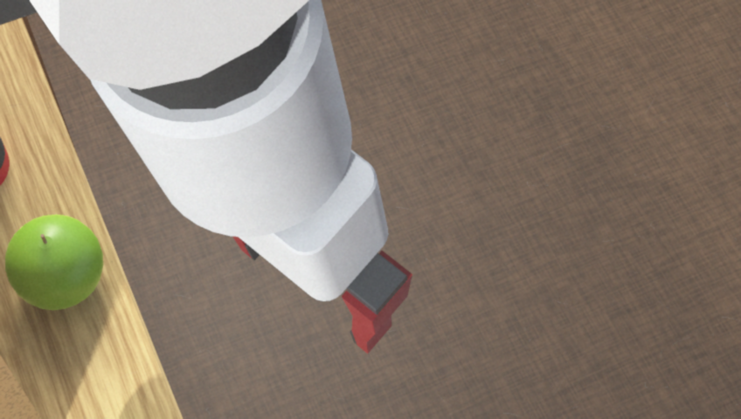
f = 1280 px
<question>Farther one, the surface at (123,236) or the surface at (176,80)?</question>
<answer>surface at (123,236)</answer>
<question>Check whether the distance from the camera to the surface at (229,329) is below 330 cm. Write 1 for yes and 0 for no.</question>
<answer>1</answer>
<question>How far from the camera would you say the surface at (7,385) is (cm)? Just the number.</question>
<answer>76</answer>
